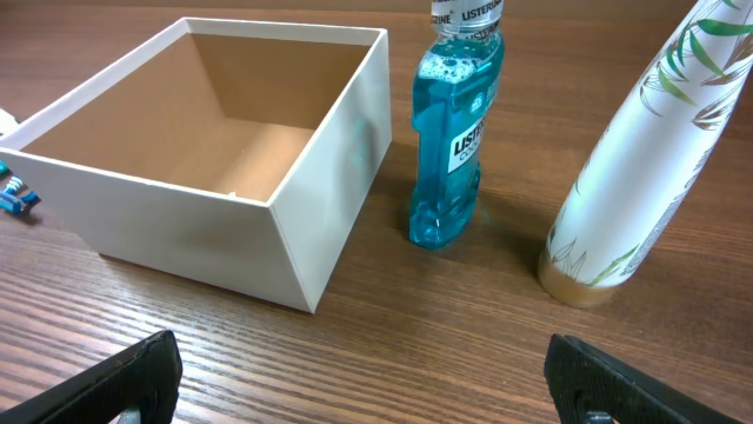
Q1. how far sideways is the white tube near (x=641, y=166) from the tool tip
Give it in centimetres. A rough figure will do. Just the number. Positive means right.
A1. 11

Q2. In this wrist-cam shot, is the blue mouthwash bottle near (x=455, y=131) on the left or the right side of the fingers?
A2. right

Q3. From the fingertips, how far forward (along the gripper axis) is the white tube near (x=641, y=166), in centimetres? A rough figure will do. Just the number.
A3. 8

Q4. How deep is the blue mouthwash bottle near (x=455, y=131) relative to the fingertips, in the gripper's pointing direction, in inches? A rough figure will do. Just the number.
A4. 5

